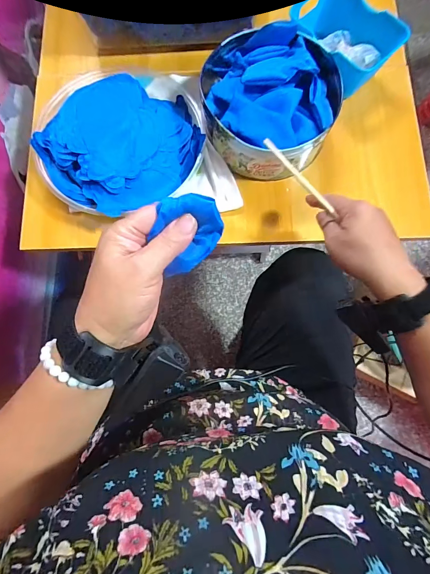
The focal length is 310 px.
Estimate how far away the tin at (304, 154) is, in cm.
43.3
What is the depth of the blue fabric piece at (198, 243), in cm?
24.6
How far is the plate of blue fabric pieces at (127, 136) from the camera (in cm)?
44.3
